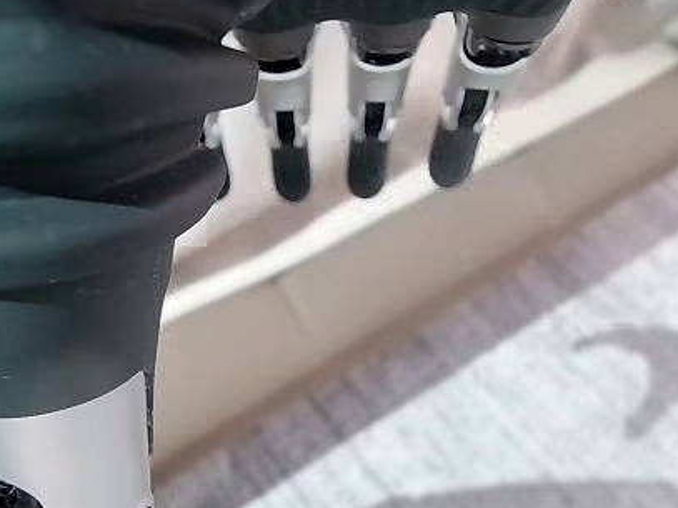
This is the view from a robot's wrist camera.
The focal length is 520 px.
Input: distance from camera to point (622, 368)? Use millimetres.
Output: 625 millimetres
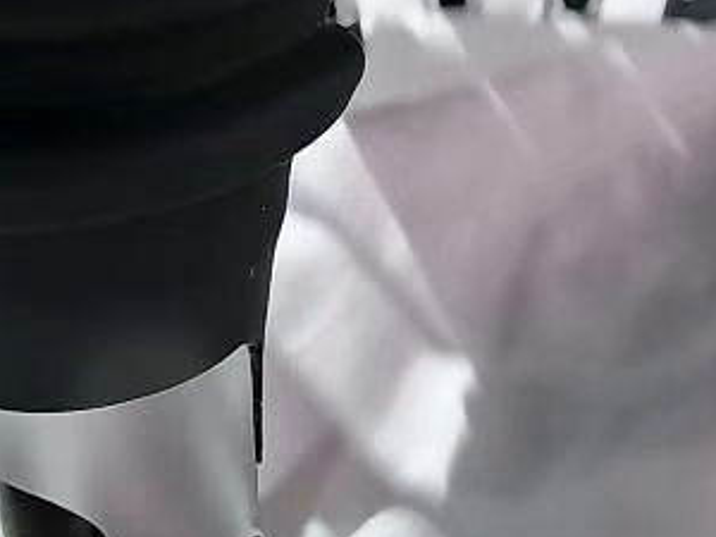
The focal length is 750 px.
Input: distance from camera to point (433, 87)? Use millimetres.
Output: 148 millimetres
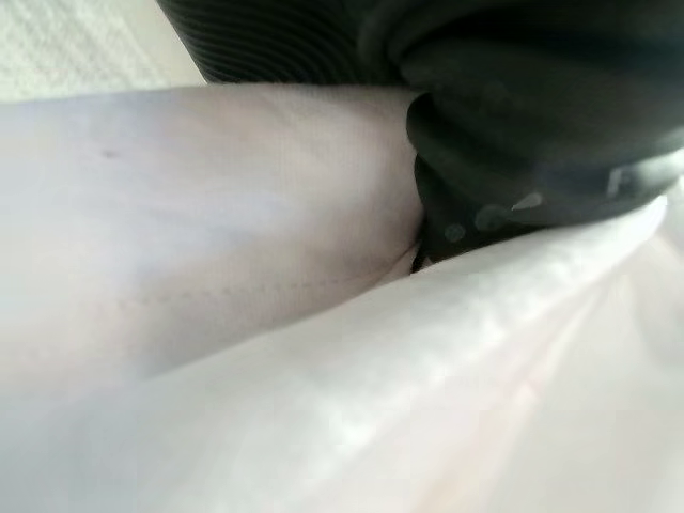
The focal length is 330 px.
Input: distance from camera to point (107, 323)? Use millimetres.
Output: 76 millimetres
